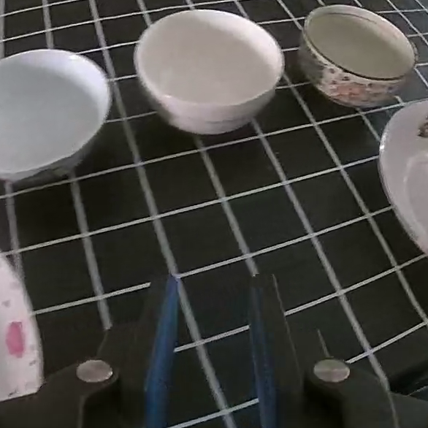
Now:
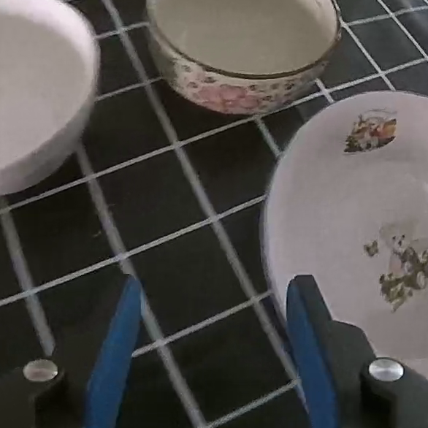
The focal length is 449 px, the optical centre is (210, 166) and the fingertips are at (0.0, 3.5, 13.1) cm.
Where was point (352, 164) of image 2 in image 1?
[422, 144]
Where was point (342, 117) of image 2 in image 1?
[415, 114]
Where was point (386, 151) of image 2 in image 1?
out of view
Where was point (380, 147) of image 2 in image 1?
out of view
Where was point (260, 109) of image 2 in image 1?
[369, 104]
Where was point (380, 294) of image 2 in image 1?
out of view
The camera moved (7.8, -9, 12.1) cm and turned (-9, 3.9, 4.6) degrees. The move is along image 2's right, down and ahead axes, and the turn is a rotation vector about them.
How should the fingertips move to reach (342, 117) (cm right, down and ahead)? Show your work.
In image 1: (415, 114)
Lens distortion: too large to triangulate
Estimated depth ≈ 23.8 cm
Right of the camera ≈ 7.3 cm
Down from the camera ≈ -2.7 cm
From the fingertips = (right, down, depth) - fingertips = (7.3, -2.7, 23.8) - (0.0, 3.5, 13.1) = (7.3, -6.2, 10.7) cm
Is that point where the fingertips would close? no
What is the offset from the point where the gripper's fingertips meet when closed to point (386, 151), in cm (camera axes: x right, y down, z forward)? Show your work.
In image 1: out of view, so can't triangulate
Estimated depth ≈ 25.3 cm
Right of the camera ≈ 10.5 cm
Down from the camera ≈ -0.9 cm
From the fingertips = (right, down, depth) - fingertips = (10.5, -0.9, 25.3) - (0.0, 3.5, 13.1) = (10.5, -4.4, 12.2) cm
Is that point where the fingertips would close? no
